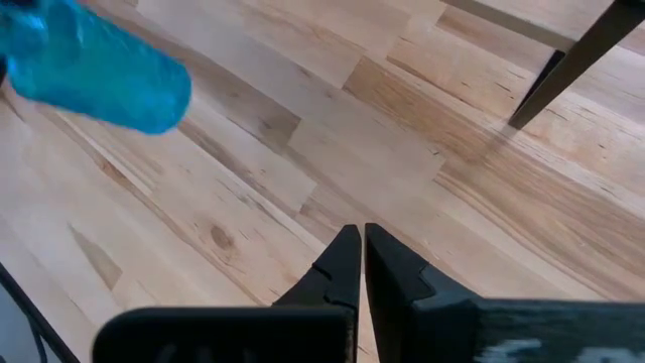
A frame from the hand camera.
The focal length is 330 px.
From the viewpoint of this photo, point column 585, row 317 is 1.4 inches away.
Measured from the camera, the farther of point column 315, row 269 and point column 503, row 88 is point column 503, row 88.
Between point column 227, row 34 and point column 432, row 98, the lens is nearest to point column 432, row 98.
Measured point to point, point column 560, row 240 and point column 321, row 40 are 10.8 inches apart.
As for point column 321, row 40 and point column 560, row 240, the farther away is point column 321, row 40.
